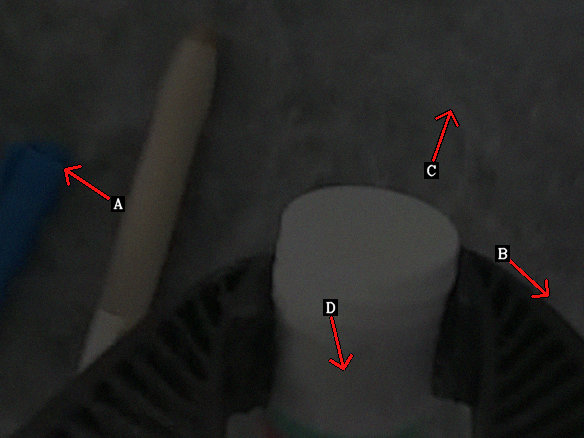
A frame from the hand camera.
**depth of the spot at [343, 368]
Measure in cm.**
11.7 centimeters

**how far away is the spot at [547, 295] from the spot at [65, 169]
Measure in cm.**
11.4 centimeters

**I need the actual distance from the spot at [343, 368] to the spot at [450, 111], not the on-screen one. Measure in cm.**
12.2 centimeters

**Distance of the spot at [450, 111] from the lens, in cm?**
22.8 centimeters

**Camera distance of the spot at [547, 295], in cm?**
22.7 centimeters

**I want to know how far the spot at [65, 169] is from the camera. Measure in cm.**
23.6 centimeters

